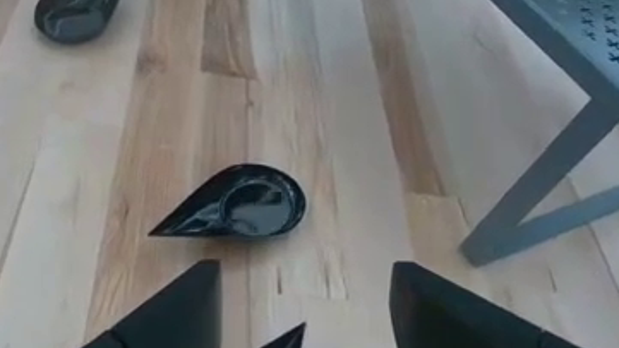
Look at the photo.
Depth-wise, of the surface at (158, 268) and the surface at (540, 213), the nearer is the surface at (158, 268).
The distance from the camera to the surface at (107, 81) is three hundred forty-eight millimetres.
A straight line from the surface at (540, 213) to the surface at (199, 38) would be two hundred sixty-two millimetres long.
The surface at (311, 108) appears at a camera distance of three hundred eighty-three millimetres.
